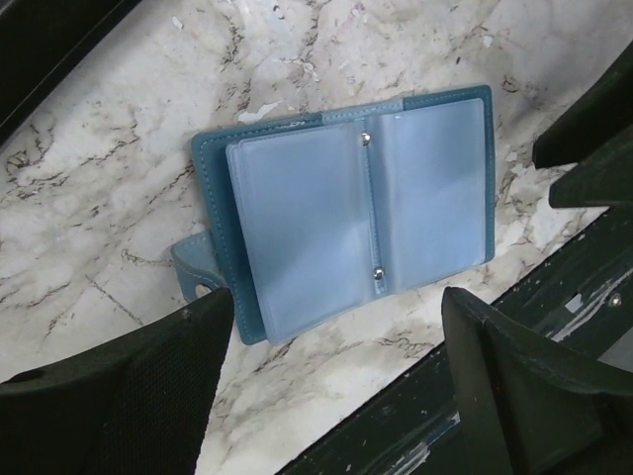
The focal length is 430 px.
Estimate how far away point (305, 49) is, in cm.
18.6
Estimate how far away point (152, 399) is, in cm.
8.9
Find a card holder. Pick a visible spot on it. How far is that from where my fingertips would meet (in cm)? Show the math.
Where the fingertips would meet: at (337, 296), depth ~ 14.9 cm
Card holder: at (349, 190), depth ~ 20.7 cm
Forward = object depth - fingertip depth = 20.7 - 14.9 = 5.8 cm
Right of the fingertips ~ 0.3 cm
Down from the fingertips ~ -4.4 cm
Straight-line distance = sqrt(forward**2 + right**2 + down**2) = sqrt(5.8**2 + 0.3**2 + (-4.4)**2) = 7.3 cm
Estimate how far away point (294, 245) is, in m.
0.20
